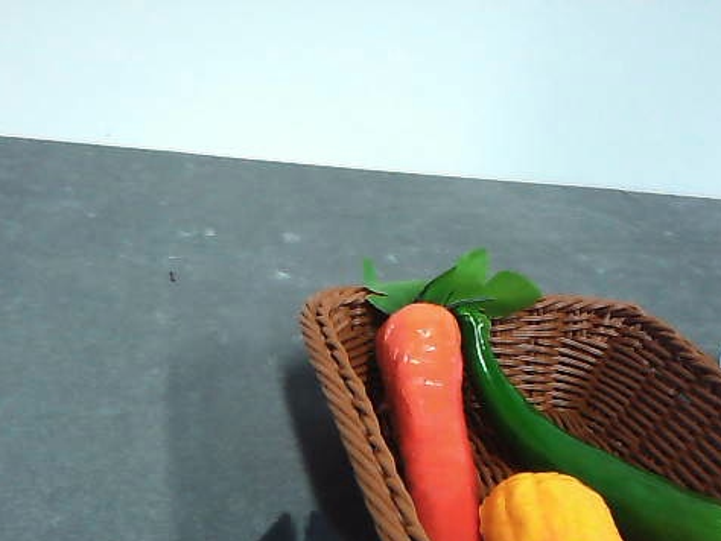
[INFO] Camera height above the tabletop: 21.5 centimeters.
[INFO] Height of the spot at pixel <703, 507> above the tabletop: 4.8 centimeters.
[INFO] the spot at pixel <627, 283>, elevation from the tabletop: 0.0 centimeters.
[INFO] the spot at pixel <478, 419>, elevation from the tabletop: 2.3 centimeters.
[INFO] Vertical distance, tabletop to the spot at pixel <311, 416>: 0.0 centimeters.
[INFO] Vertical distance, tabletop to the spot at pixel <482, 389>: 4.0 centimeters.
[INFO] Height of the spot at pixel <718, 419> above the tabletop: 5.3 centimeters.
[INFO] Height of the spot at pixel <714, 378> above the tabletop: 6.5 centimeters.
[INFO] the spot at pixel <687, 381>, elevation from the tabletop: 5.6 centimeters.
